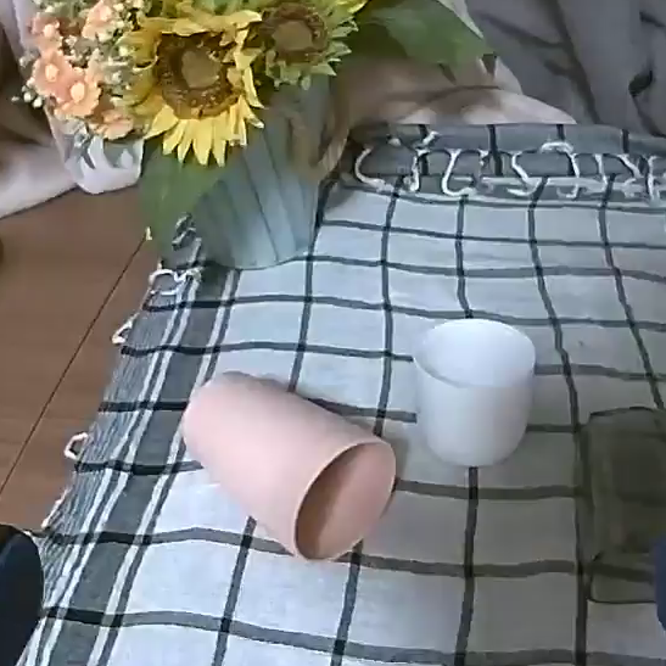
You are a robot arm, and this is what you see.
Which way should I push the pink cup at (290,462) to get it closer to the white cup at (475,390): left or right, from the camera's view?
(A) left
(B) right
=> (B) right
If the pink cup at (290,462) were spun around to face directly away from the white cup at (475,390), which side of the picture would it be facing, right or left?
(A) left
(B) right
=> (A) left
